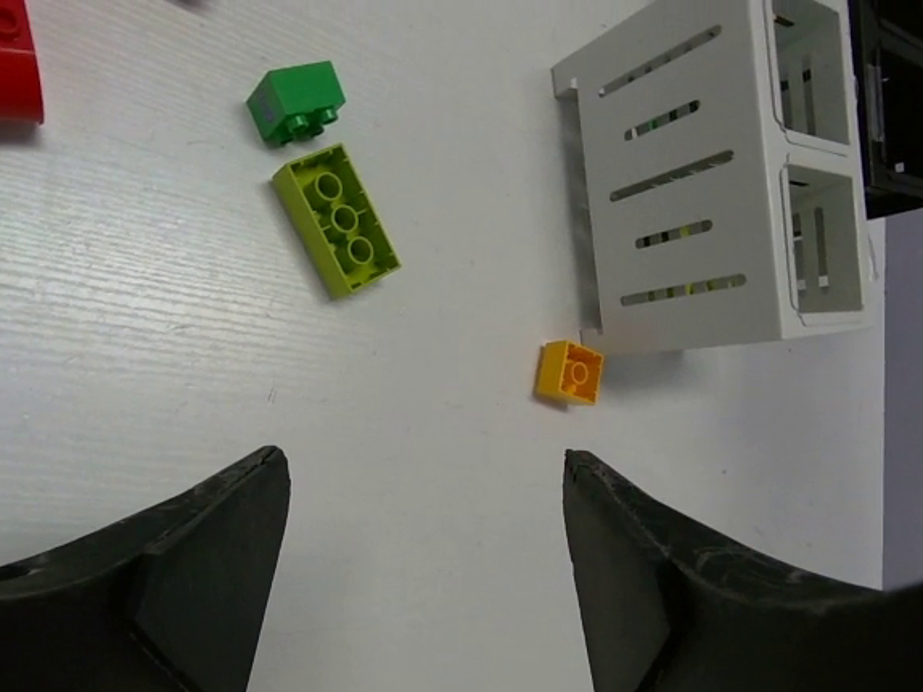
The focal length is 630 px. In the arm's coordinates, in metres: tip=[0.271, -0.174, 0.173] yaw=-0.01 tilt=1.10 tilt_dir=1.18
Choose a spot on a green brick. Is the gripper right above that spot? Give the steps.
Green brick: pixel (320, 192)
Spot straight below the gripper: (220, 456)
Gap right in the picture ≈ 0.033 m
Gap up in the picture ≈ 0.119 m
Picture right, in the arm's axes = (cos(yaw), sin(yaw)) = (cos(-0.01), sin(-0.01)) = (1.000, -0.010)
Picture up, in the arm's axes = (-sin(yaw), cos(yaw)) = (0.010, 1.000)
Move = gap right × picture right + gap up × picture up = 0.033 × (1.000, -0.010) + 0.119 × (0.010, 1.000) = (0.034, 0.119) m
Goal = tip + move = (0.271, -0.174) + (0.034, 0.119) = (0.305, -0.055) m
Distance to move = √(0.034² + 0.119²) = 0.124 m
Lined up (within 0.02 m)? 0.124 ≥ 0.02, so no
